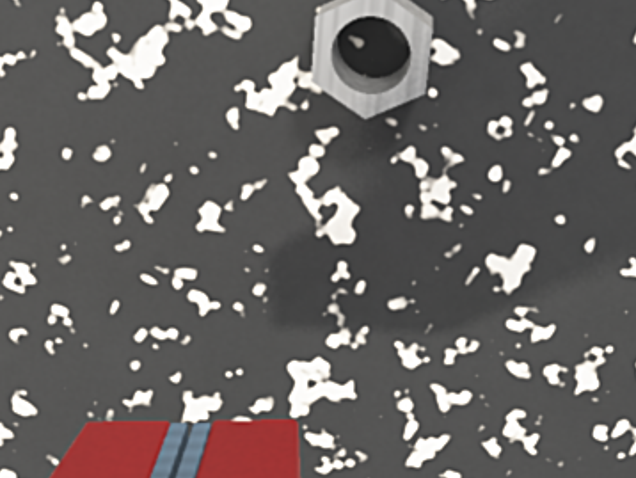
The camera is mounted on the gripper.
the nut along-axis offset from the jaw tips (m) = 0.014
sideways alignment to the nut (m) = right: 0.019
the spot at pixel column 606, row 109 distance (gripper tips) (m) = 0.062
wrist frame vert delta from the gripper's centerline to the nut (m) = up: 0.040
